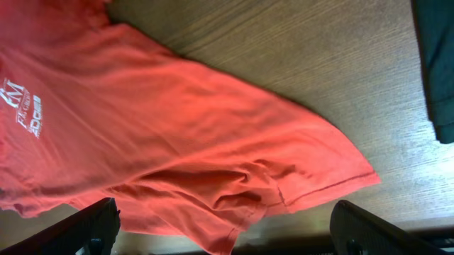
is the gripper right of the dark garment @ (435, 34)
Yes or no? No
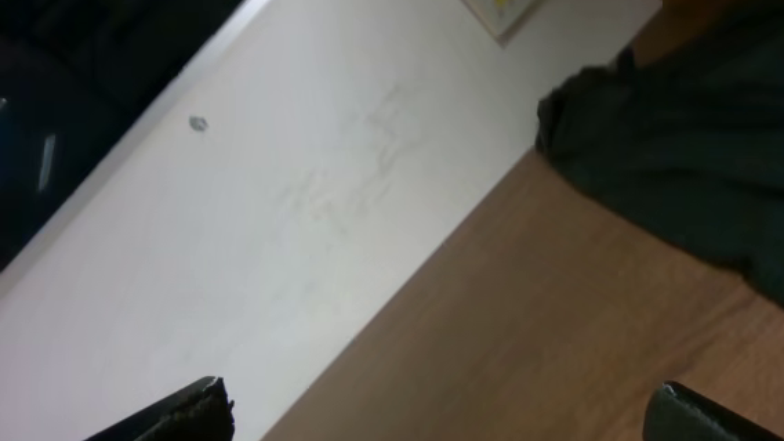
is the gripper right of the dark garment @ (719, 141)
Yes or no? No
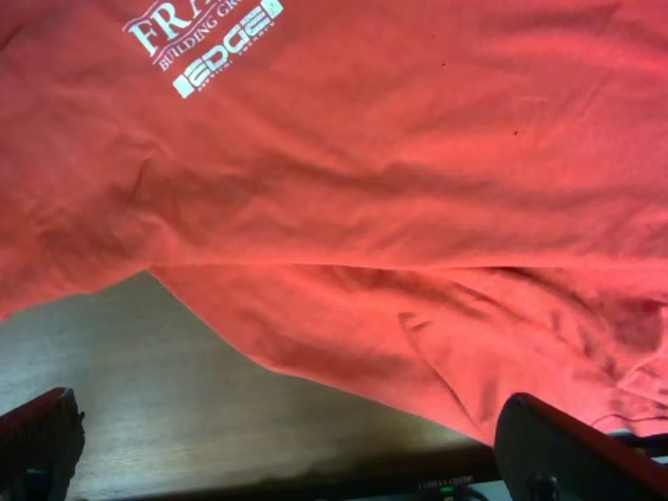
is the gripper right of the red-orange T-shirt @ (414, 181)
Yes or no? No
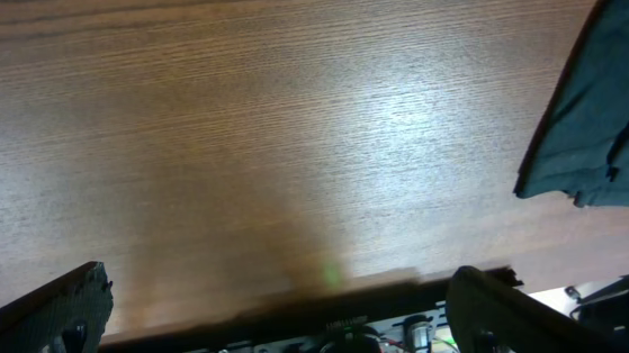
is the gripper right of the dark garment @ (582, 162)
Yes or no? No
